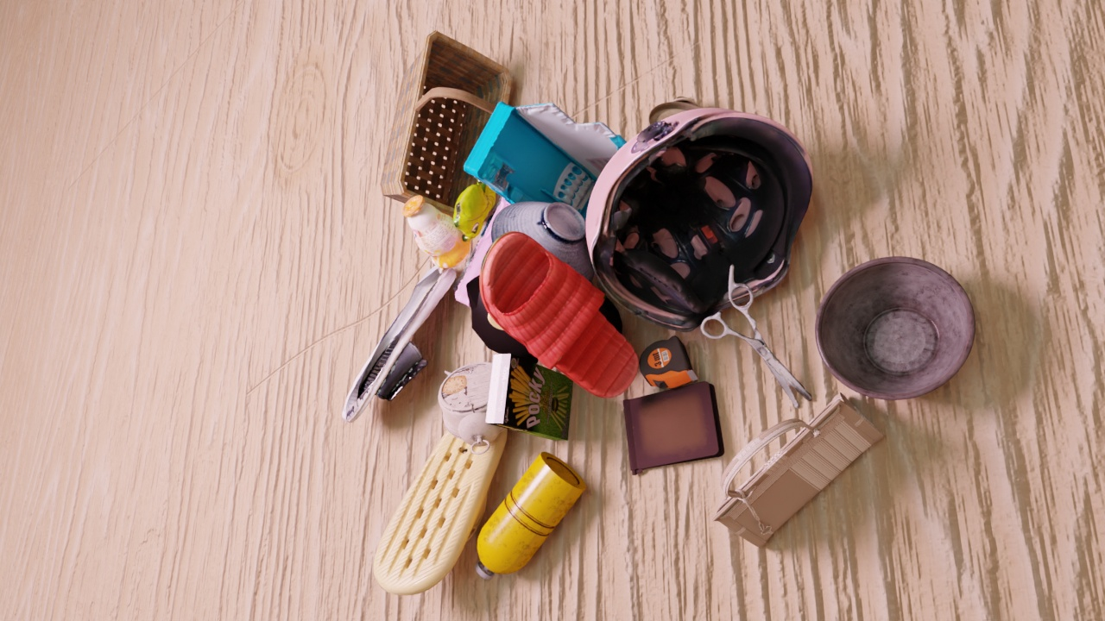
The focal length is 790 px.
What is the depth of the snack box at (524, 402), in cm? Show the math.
Endpoints: (488, 388), (571, 409)
Physical span ≈ 10.2 cm
Span in the image = √((571 − 488)² + (409 − 388)²) = 86 px
Distance from the camera = focal length × physical span / span in the image = 790 × 10.2 / 86 = 93.7 cm
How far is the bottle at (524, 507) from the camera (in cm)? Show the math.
Endpoints: (567, 464), (480, 576)
Physical span ≈ 17.3 cm
Span in the image = √((567 − 480)² + (576 − 464)²) = 142 px
Distance from the camera = focal length × physical span / span in the image = 790 × 17.3 / 142 = 96.2 cm
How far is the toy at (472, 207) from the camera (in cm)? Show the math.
Endpoints: (492, 189), (463, 239)
Physical span ≈ 7.8 cm
Span in the image = √((492 − 463)² + (239 − 189)²) = 58 px
Distance from the camera = focal length × physical span / span in the image = 790 × 7.8 / 58 = 106.2 cm
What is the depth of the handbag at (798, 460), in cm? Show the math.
Endpoints: (722, 523), (852, 405)
Physical span ≈ 17.0 cm
Span in the image = √((852 − 722)² + (523 − 405)²) = 176 px
Distance from the camera = focal length × physical span / span in the image = 790 × 17.0 / 176 = 76.3 cm
